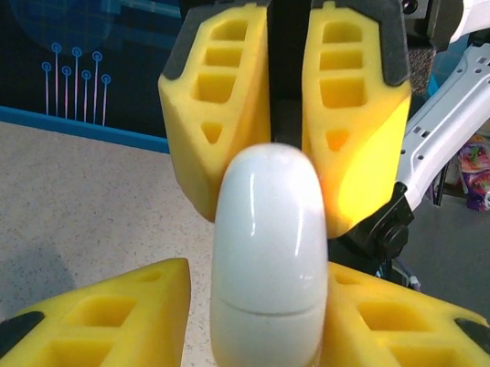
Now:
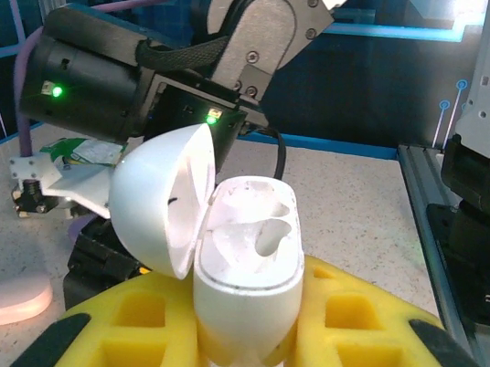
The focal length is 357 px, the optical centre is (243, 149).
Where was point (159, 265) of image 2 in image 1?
moved
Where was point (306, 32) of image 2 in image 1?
moved
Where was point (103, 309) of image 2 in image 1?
on the gripper
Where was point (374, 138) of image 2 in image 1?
hidden
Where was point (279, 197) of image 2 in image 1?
moved
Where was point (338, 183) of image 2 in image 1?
hidden
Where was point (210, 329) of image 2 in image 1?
moved
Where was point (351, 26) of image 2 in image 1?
hidden
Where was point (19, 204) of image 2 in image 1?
out of view
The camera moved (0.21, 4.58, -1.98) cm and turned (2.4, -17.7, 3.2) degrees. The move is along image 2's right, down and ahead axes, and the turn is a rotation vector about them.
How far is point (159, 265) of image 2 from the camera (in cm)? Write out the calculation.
Same point in image 1: it moved, so can't triangulate
Estimated depth ≈ 6.1 cm
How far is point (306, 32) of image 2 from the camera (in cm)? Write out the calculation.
Same point in image 1: it moved, so can't triangulate
Estimated depth ≈ 19.8 cm
